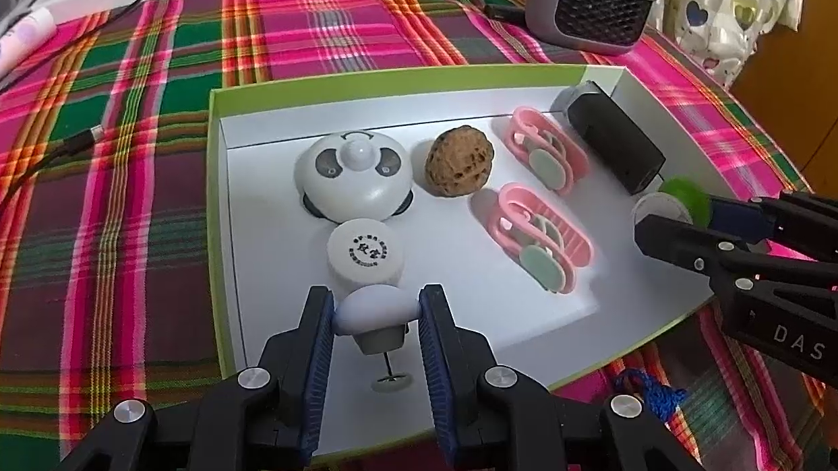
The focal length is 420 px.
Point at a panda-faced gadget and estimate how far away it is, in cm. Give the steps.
Pixel: (352, 173)
Edges: (294, 181), (412, 173)
Apparent size = √((412 - 294)² + (181 - 173)²) = 118 px
Real size ≈ 4.8 cm
Distance = focal length · real size / apparent size = 420 · 4.8 / 118 = 17.1 cm
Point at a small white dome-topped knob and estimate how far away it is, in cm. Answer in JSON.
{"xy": [372, 316], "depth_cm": 10.8}
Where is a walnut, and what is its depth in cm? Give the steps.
Pixel: (460, 161)
Edges: (451, 197), (465, 124)
Apparent size = √((465 - 451)² + (197 - 124)²) = 74 px
Real size ≈ 3.1 cm
Distance = focal length · real size / apparent size = 420 · 3.1 / 74 = 17.6 cm
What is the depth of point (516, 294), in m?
0.152
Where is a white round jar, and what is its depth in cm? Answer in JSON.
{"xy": [365, 257], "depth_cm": 13.5}
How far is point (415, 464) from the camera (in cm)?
11.0
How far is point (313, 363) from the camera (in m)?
0.085
